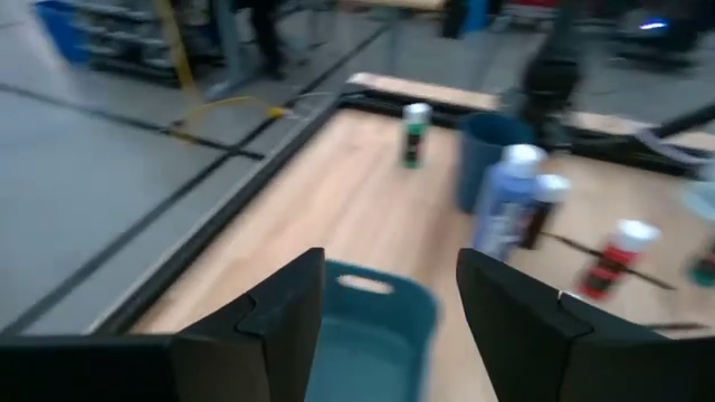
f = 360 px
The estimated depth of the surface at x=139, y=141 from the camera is 85.3 inches.
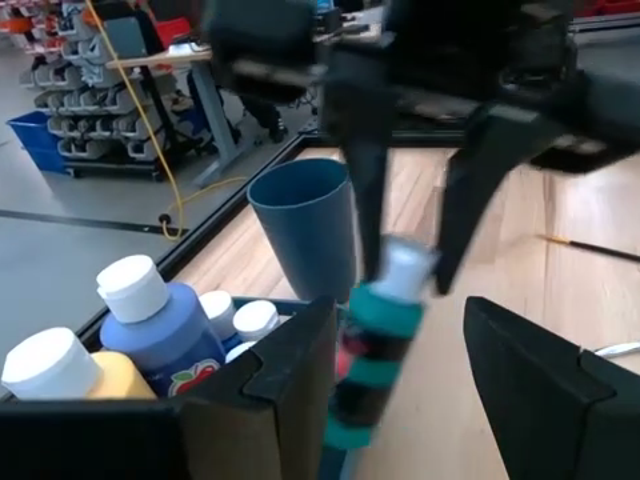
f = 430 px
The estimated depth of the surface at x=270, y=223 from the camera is 13.6 inches.
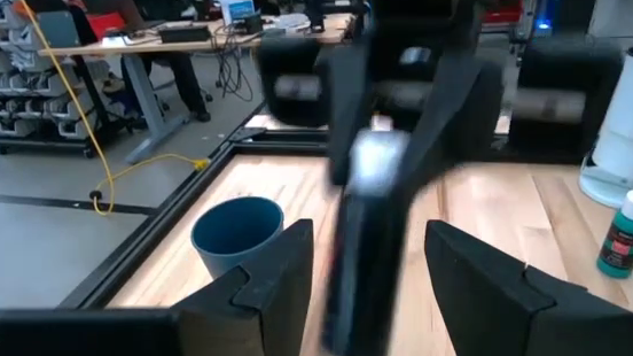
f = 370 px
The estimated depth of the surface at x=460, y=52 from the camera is 6.6 inches.
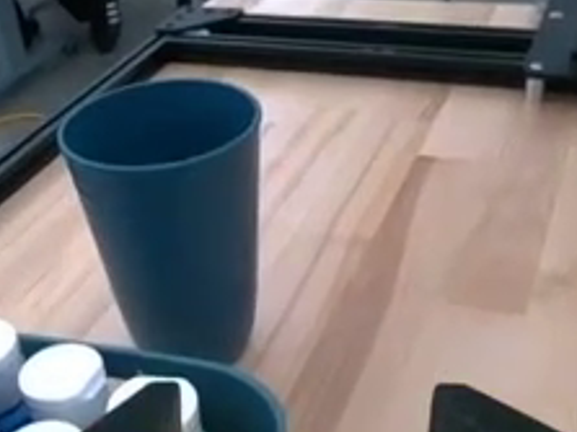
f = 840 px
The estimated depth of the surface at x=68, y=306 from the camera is 17.8 inches.
